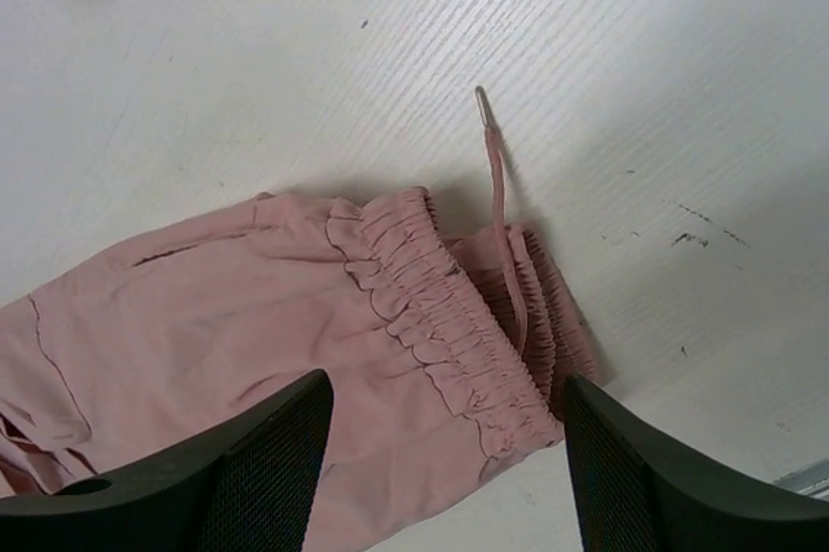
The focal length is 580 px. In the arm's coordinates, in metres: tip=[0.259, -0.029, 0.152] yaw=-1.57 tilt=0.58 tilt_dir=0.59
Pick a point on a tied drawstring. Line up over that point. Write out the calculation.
Tied drawstring: pixel (492, 138)
Spot straight below the gripper: (560, 238)
Error right in the image ~ -0.034 m
Error up in the image ~ 0.044 m
Image right, in the arm's axes = (cos(yaw), sin(yaw)) = (cos(-1.57), sin(-1.57)) = (0.001, -1.000)
Image up, in the arm's axes = (-sin(yaw), cos(yaw)) = (1.000, 0.001)
Move = error right * image right + error up * image up = -0.034 * (0.001, -1.000) + 0.044 * (1.000, 0.001) = (0.044, 0.034) m
Goal = tip + move = (0.259, -0.029) + (0.044, 0.034) = (0.303, 0.005) m
Length of the move = sqrt(0.044**2 + 0.034**2) = 0.056 m
Lined up already (within 0.02 m)? 0.056 >= 0.02, so no
